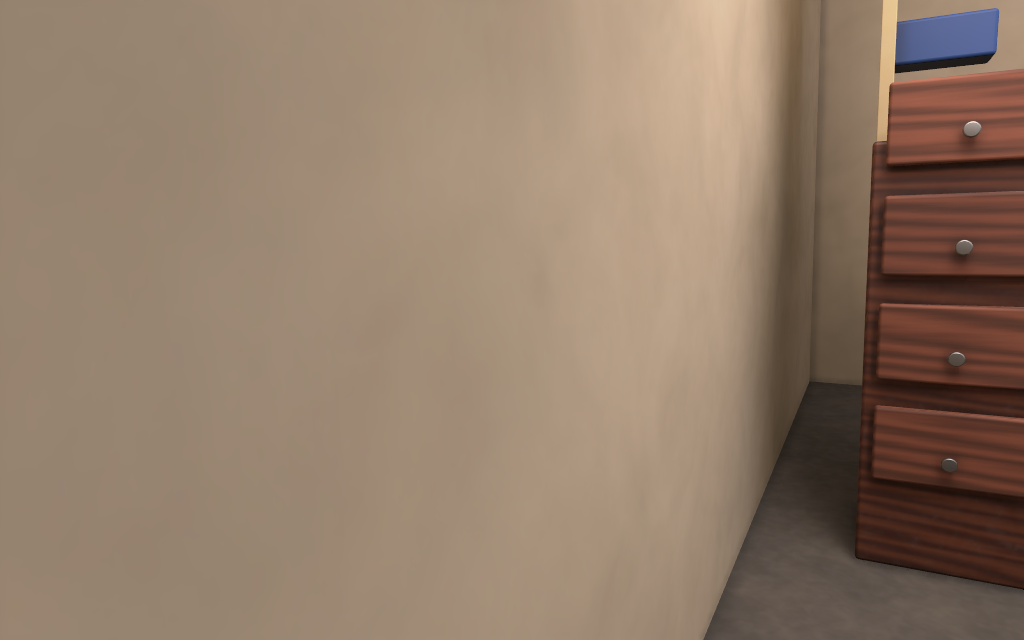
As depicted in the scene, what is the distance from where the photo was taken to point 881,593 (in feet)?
6.38

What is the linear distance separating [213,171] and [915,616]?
2.08m

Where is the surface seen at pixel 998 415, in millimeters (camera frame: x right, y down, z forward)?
(1325, 260, 1883)

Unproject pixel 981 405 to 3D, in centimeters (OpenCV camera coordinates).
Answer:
(128.8, 23.5, 189.8)

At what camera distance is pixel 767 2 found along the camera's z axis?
2.23 meters

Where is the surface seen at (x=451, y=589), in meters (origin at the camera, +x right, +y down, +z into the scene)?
(-0.061, 0.272, 0.699)

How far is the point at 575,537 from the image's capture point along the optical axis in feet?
3.23

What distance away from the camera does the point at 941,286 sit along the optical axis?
1895 mm

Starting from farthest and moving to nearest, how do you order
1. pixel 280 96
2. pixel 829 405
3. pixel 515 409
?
pixel 829 405
pixel 515 409
pixel 280 96

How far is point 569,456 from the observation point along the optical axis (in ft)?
3.12

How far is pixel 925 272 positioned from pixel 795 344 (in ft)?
5.03

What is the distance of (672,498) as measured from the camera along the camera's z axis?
1.45 m

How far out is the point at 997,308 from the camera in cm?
182.1

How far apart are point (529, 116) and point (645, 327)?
1.774 feet

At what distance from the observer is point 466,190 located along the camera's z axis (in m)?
0.69

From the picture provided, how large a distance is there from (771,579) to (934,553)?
47.5 cm

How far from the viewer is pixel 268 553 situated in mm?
485

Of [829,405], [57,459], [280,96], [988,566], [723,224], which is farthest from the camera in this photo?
[829,405]

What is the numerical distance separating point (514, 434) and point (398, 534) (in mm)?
223

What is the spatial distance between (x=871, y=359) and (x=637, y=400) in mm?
1148

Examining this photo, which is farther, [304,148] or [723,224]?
[723,224]

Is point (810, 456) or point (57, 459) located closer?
point (57, 459)

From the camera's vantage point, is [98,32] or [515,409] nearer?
[98,32]
